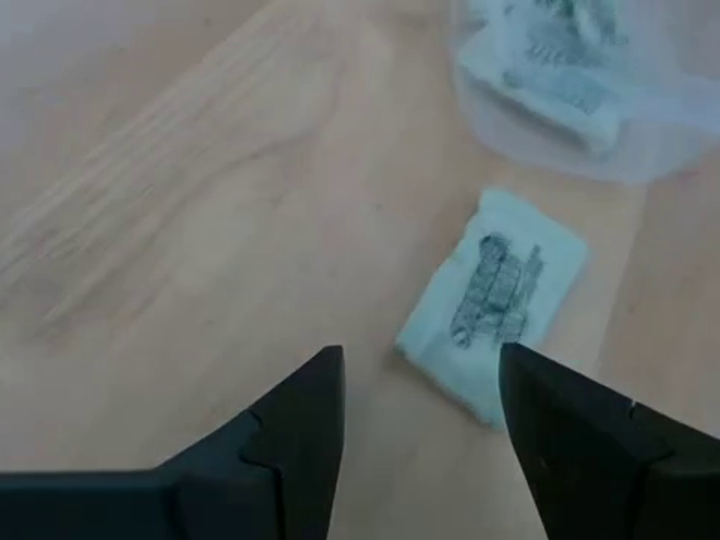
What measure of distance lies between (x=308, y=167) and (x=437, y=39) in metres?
0.07

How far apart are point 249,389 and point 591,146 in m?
0.13

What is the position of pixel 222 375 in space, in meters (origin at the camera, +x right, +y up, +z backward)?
(-0.030, -0.023, -0.106)

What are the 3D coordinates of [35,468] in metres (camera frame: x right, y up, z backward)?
(-0.062, -0.038, -0.093)

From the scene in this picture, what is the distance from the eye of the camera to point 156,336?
0.353 feet

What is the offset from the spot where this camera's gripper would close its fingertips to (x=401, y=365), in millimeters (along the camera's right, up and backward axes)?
(-4, -3, -6)

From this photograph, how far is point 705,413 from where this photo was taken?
12.5cm

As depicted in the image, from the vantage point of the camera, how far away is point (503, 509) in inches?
4.15

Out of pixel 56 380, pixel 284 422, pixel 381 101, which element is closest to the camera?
pixel 284 422

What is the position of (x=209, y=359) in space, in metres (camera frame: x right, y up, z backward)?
(-0.033, -0.020, -0.108)

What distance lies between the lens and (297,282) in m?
0.12

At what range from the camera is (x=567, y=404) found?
0.07 meters

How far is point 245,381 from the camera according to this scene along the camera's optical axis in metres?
0.11

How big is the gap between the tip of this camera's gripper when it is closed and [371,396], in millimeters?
14

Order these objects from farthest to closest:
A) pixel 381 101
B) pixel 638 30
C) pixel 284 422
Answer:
1. pixel 638 30
2. pixel 381 101
3. pixel 284 422

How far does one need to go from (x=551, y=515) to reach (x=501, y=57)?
138 mm

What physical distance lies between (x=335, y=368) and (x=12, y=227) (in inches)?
3.22

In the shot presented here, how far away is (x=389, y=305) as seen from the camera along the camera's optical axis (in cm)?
12.1

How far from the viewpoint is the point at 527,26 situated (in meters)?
0.17

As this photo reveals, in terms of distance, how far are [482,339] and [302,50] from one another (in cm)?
10.5

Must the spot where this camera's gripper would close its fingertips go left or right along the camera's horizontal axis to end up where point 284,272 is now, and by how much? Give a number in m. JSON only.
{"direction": "left", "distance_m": 0.032}

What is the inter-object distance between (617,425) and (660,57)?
0.600ft

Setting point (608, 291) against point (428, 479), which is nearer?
point (428, 479)

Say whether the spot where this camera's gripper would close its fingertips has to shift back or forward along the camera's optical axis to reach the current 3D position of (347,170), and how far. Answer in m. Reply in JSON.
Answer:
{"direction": "forward", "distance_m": 0.028}

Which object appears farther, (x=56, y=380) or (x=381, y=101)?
(x=381, y=101)

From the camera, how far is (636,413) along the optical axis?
0.228 feet

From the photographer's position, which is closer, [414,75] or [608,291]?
[608,291]
